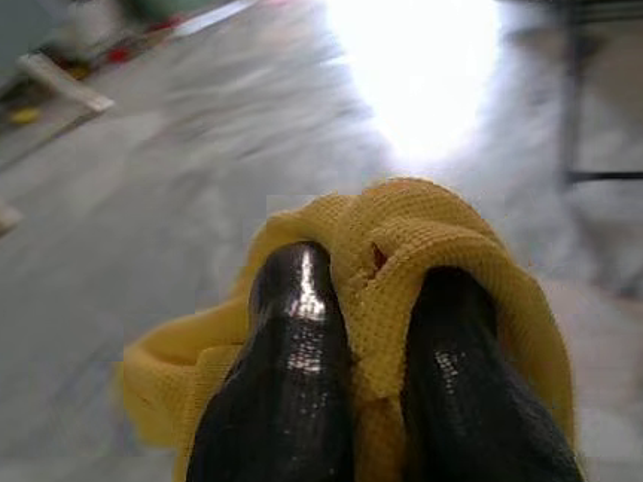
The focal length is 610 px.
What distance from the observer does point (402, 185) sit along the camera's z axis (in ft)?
0.267

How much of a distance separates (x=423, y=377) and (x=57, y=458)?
103.4cm

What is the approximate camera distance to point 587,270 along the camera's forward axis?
1038 millimetres

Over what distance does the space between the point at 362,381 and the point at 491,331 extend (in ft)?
0.064

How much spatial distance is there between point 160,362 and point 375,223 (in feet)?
0.206

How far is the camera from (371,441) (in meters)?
0.063

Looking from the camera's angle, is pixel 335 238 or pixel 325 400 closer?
pixel 325 400

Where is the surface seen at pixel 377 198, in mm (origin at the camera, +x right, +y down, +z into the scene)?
(7, -6, 80)

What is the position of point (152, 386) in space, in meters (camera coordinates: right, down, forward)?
(-0.032, 0.027, 0.115)

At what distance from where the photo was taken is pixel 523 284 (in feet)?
0.260

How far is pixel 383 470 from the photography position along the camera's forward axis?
0.205 ft

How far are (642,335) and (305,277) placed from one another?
0.998m

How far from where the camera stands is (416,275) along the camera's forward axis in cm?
6.8

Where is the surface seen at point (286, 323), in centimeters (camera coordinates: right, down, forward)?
(-0.4, 0.9, 6.4)

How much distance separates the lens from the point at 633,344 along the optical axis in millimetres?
923

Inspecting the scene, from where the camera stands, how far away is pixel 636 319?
0.951 m

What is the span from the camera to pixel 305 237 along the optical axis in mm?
90
